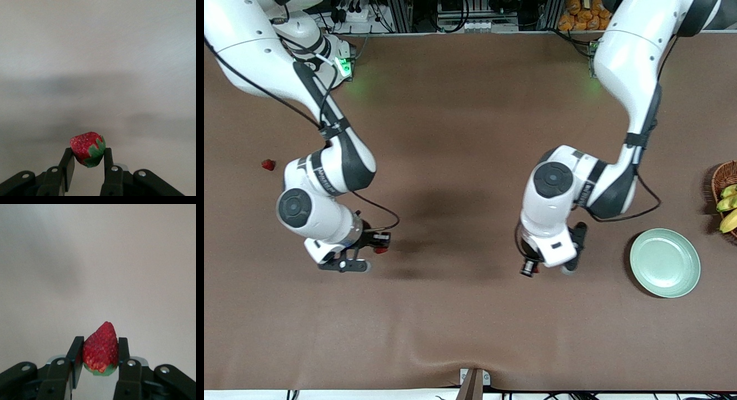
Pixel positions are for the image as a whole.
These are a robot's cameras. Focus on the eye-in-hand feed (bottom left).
How wide do my fingers need to spread to hold the strawberry at (100, 352)?
Answer:
Maybe 2.6 cm.
Looking at this picture, how long is the strawberry at (100, 352)?
Answer:
Around 3.7 cm long.
What is the depth value of the strawberry at (100, 352)?
Answer:
Depth: 13.4 cm.
